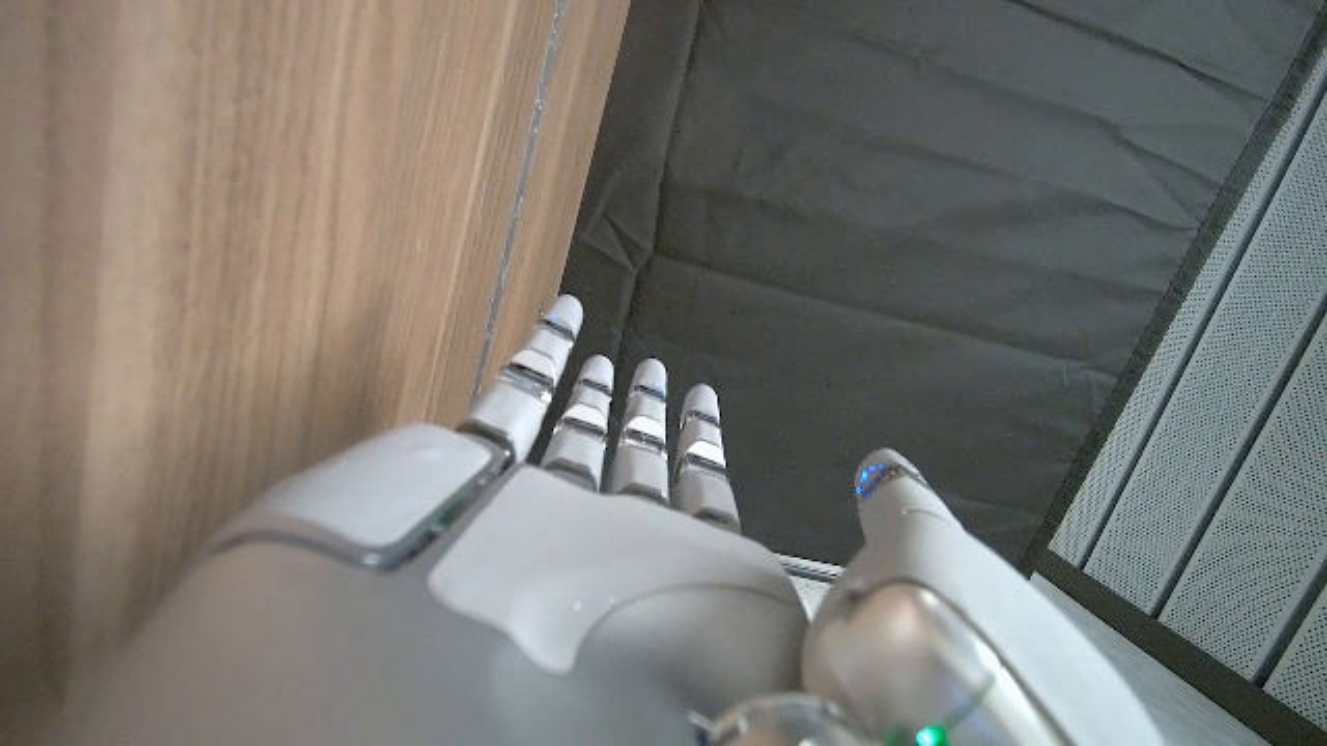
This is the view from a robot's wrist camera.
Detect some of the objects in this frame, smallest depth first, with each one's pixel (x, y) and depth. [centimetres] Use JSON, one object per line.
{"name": "dark gray fabric sheet", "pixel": [942, 233], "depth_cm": 63.1}
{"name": "white perforated panel", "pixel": [1075, 535], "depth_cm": 135.0}

